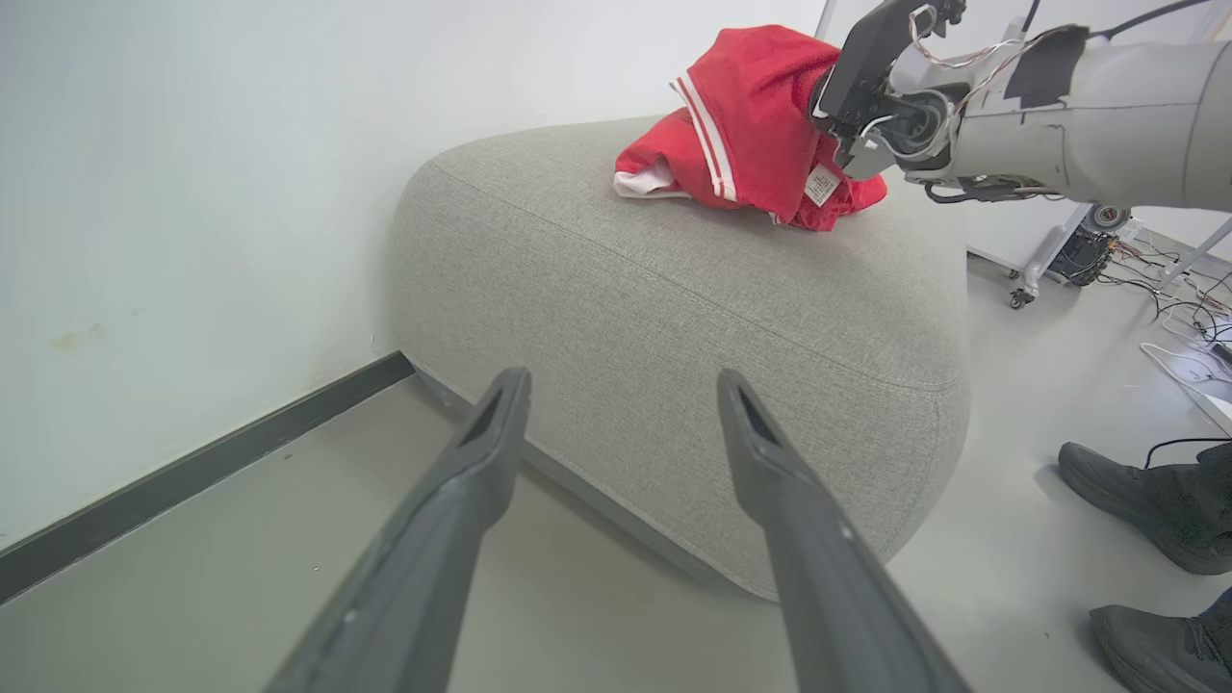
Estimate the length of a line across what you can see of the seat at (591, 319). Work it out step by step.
Actual span ≈ 53.7 cm
Endpoints: (387, 255), (965, 438)
Span in pixels = √((965 - 387)² + (438 - 255)²) = 606 px
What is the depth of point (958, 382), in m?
0.343
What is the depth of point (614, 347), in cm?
37.4
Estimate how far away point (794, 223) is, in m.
0.411
